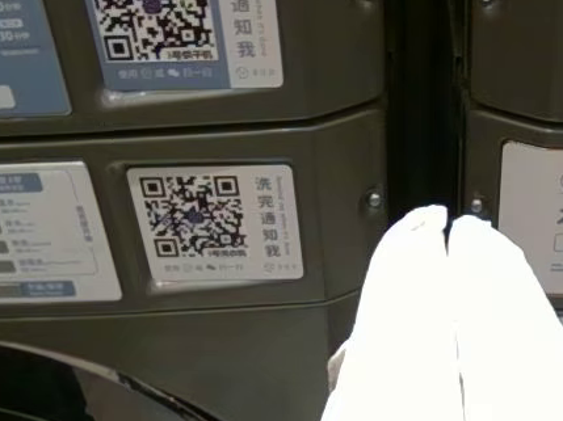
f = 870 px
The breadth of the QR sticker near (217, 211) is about 0.100 m.
